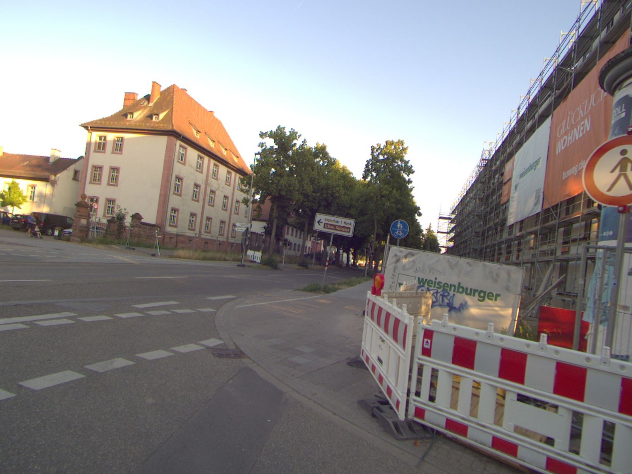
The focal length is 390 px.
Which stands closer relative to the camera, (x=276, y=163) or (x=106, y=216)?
(x=276, y=163)

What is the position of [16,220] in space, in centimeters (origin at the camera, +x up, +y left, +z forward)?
(152, 2815, 3559)

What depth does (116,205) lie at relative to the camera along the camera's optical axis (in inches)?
1598

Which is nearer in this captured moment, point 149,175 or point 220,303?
point 220,303

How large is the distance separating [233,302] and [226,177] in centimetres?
4347

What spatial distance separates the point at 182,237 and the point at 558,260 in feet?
115

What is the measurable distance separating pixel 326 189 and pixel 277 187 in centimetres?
1418

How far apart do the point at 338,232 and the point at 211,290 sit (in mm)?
6263

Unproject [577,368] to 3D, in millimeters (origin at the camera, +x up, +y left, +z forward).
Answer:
(-2456, -5048, 7670)

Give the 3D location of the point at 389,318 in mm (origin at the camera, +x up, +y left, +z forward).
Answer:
(-955, -881, 4726)

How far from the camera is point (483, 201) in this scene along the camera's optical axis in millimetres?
50104

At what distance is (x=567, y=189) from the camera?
21427mm

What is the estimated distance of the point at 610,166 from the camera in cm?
346

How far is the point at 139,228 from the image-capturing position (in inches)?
1406

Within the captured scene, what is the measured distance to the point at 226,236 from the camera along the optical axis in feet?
176

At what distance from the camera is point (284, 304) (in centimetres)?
1122

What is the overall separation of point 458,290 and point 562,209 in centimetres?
1958

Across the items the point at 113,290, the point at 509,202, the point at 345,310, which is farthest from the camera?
the point at 509,202

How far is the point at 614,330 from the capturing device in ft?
14.3

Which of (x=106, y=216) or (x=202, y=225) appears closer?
(x=106, y=216)

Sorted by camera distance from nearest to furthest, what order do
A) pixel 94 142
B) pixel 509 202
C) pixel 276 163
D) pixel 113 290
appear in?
pixel 113 290, pixel 276 163, pixel 509 202, pixel 94 142

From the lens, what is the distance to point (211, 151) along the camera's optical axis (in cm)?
4622

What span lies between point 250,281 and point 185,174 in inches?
1125
